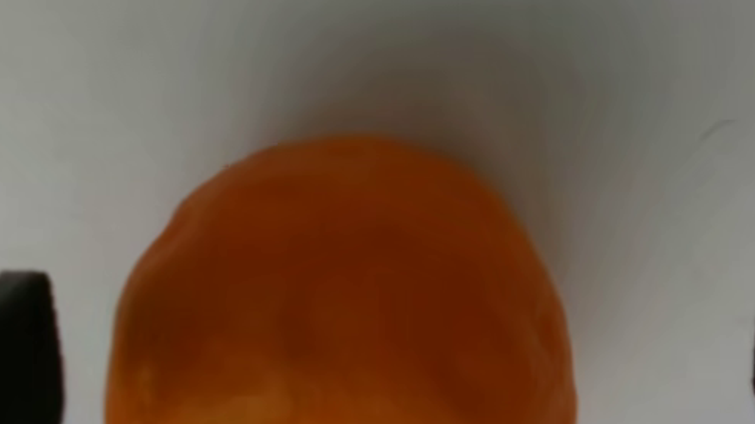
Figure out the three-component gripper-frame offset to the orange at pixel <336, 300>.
0.9 centimeters to the left, 0.3 centimeters up and 0.1 centimeters back
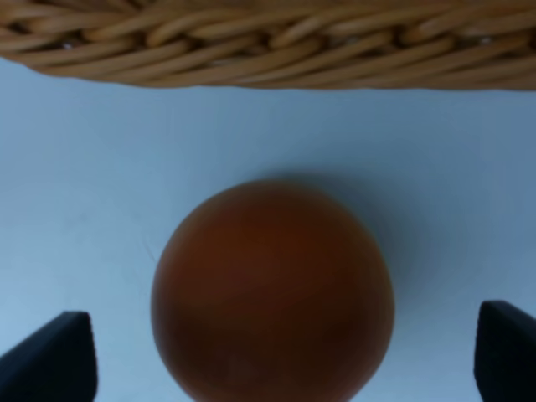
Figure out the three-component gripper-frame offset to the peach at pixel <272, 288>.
0.3 centimeters to the left, 1.0 centimeters up and 0.4 centimeters forward
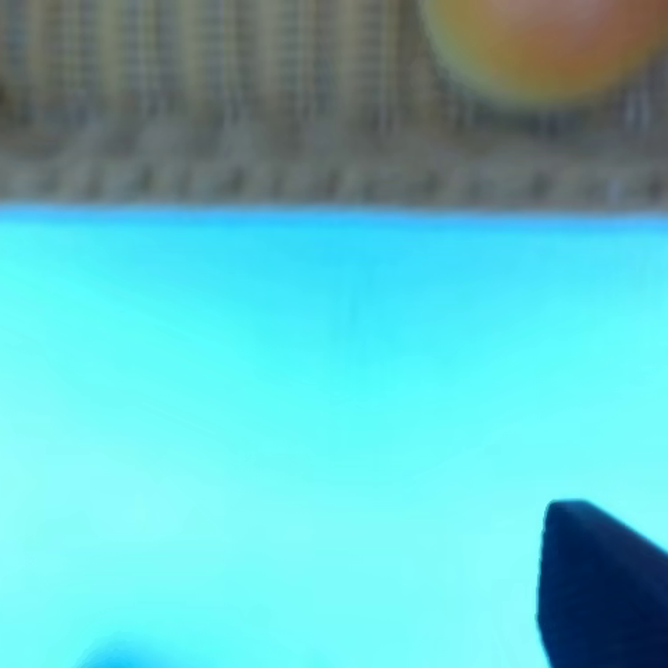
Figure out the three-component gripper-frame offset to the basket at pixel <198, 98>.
1.2 centimeters to the left, 4.3 centimeters up and 18.2 centimeters forward
